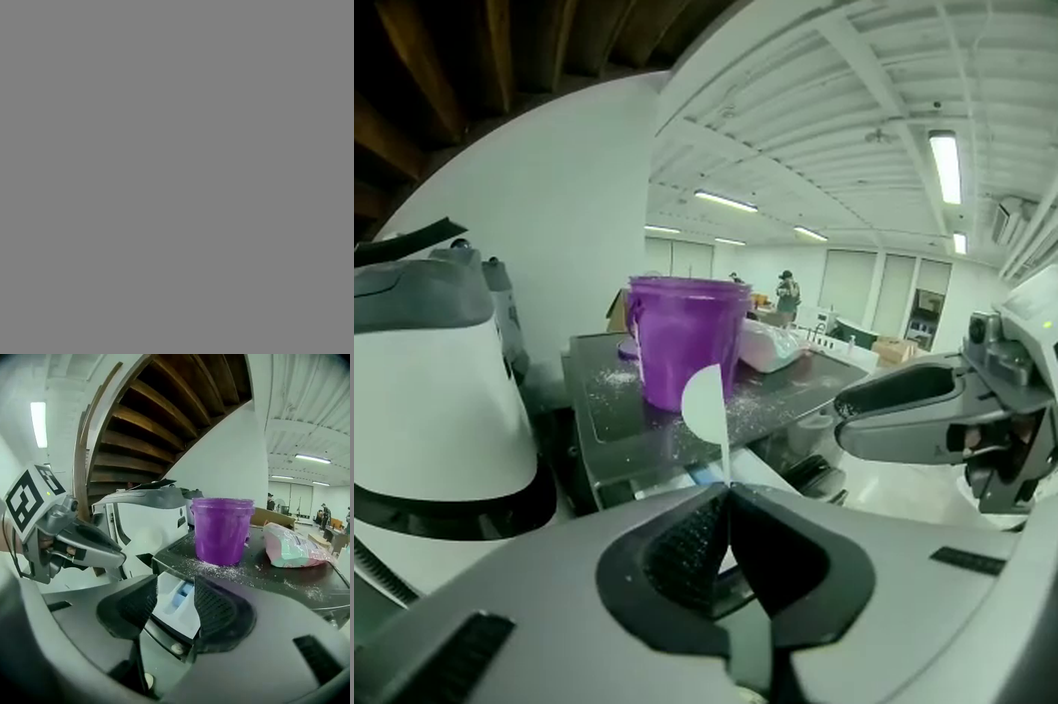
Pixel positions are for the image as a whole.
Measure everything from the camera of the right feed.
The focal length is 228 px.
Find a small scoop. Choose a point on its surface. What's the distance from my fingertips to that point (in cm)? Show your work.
Where the fingertips would meet: at (739, 476), depth: about 11.0 cm
Small scoop: at (706, 407), depth: about 12.8 cm
Ahead = object depth - fingertip depth = 12.8 - 11.0 = 1.8 cm
Right of the fingertips: about -1.8 cm
Down from the fingertips: about -3.3 cm
Straight-line distance = sqrt(ahead^2 + right^2 + down^2) = sqrt(1.8^2 + (-1.8)^2 + (-3.3)^2) = 4.2 cm
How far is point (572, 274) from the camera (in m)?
1.178
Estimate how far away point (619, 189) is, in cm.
117.8
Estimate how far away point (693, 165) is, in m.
2.454
